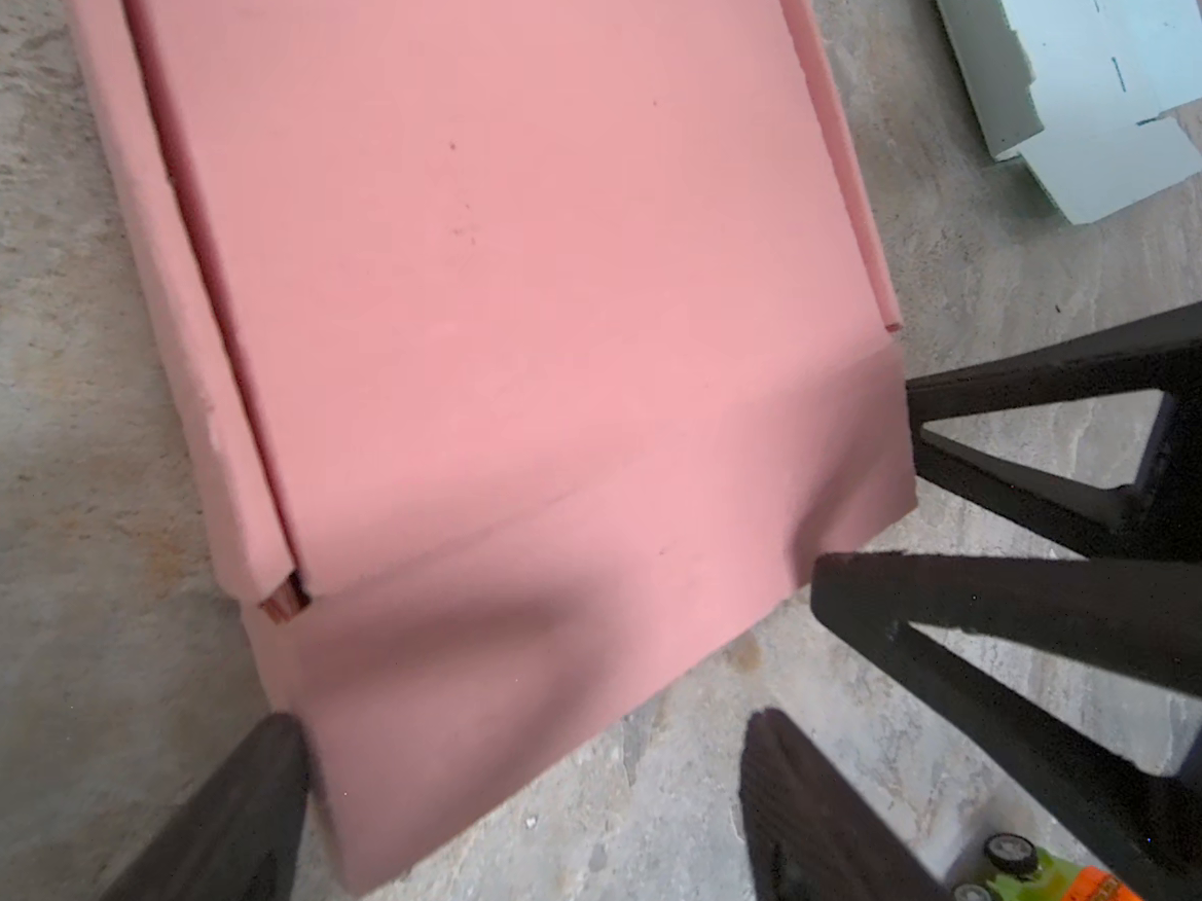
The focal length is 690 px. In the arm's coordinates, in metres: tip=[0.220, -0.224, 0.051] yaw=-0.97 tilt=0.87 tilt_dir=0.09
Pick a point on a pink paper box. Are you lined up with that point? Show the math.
Pink paper box: at (470, 116)
Where the gripper would land if lowered straight down: (480, 733)
Offset right in the image ≈ -0.007 m
Offset up in the image ≈ 0.090 m
Image right, in the arm's axes = (cos(yaw), sin(yaw)) = (cos(-0.97), sin(-0.97)) = (0.565, -0.825)
Image up, in the arm's axes = (-sin(yaw), cos(yaw)) = (0.825, 0.565)
Move = offset right × image right + offset up × image up = -0.007 × (0.565, -0.825) + 0.090 × (0.825, 0.565) = (0.070, 0.057) m
Goal = tip + move = (0.220, -0.224) + (0.070, 0.057) = (0.290, -0.167) m
Distance to move = √(0.070² + 0.057²) = 0.090 m
Lined up (within 0.02 m)? 0.090 ≥ 0.02, so no
